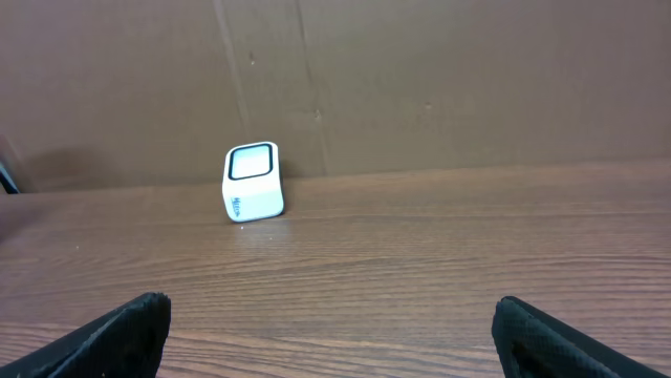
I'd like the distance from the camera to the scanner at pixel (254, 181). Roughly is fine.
20 in
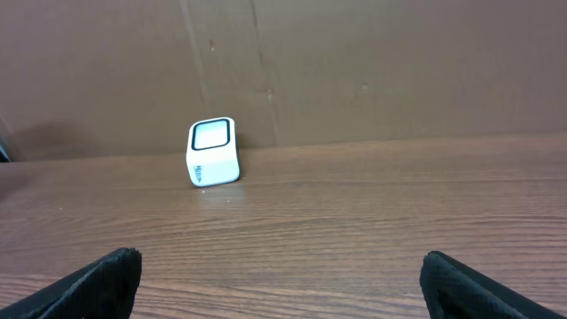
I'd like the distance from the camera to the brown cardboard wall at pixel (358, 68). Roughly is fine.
22 in
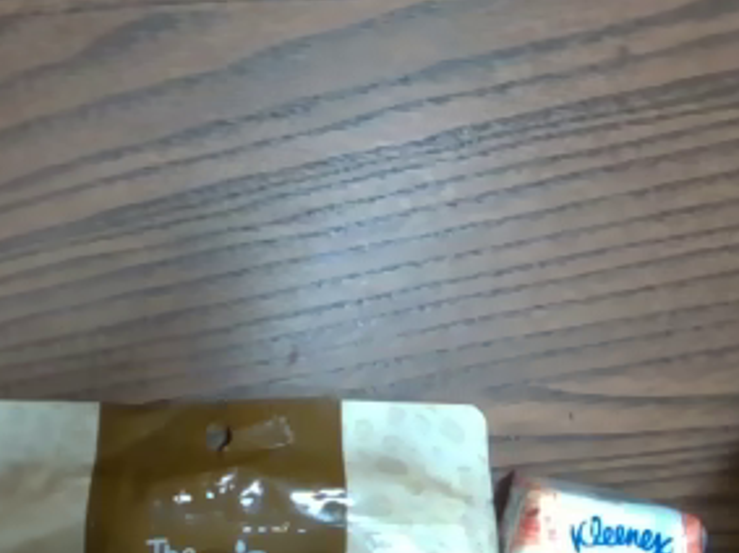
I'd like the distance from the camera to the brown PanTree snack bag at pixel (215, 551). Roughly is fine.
9 in
